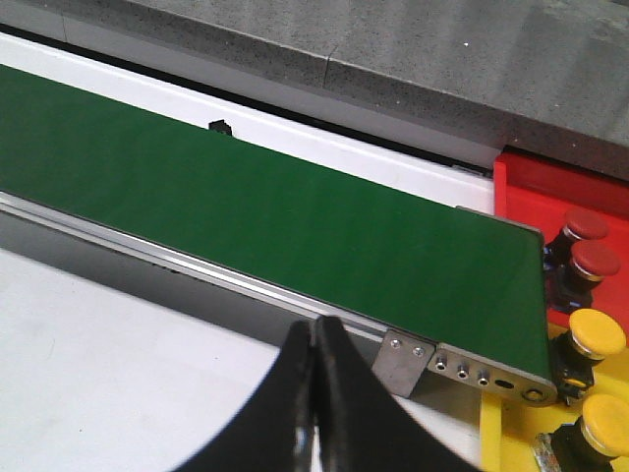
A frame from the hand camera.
I'd like the distance from the camera to the point at 512,412.
14.4 inches.
Which has the larger distance to the camera, the point at 563,83 or the point at 89,282?
The point at 563,83.
Work out whether the point at 476,128 or the point at 272,162 is the more distant one.
The point at 476,128.
The point at 176,295 further away than the point at 169,104?
No.
Estimate, in the real 3D scene, the distance from the point at 169,104 to the point at 512,412.
19.6 inches.
